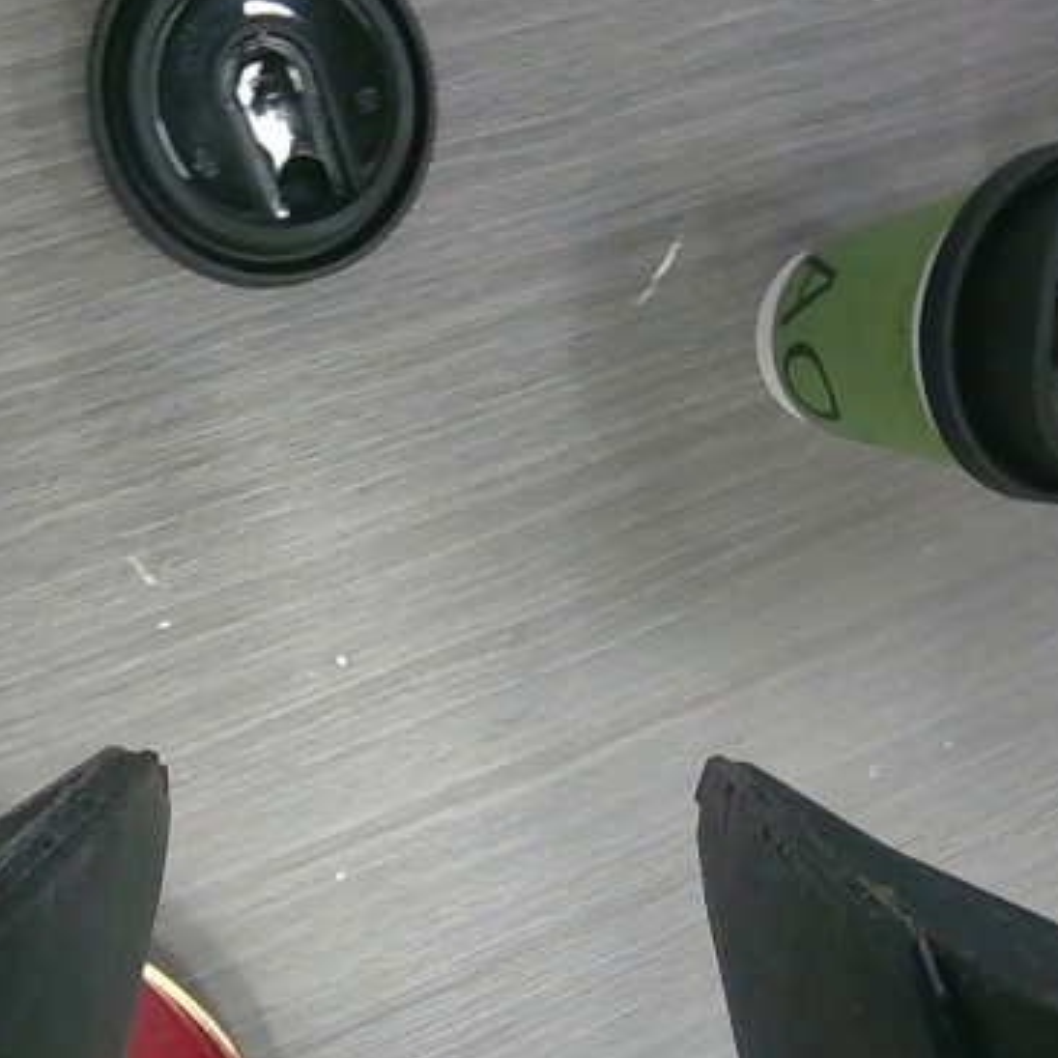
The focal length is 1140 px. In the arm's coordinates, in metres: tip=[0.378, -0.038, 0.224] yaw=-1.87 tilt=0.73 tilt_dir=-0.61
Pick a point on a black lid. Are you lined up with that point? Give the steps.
Black lid: at (262, 76)
Where the gripper would land, going straight down: (253, 569)
Gap right in the picture ≈ -0.001 m
Gap up in the picture ≈ 0.127 m
Picture right, in the arm's axes = (cos(yaw), sin(yaw)) = (cos(-1.87), sin(-1.87)) = (-0.295, -0.956)
Picture up, in the arm's axes = (-sin(yaw), cos(yaw)) = (0.956, -0.295)
Move = gap right · picture right + gap up · picture up = -0.001 · (-0.295, -0.956) + 0.127 · (0.956, -0.295) = (0.122, -0.037) m
Goal = tip + move = (0.378, -0.038) + (0.122, -0.037) = (0.500, -0.075) m
Length of the move = √(0.122² + (-0.037)²) = 0.127 m
Lined up (within 0.02 m)? 0.127 ≥ 0.02, so no
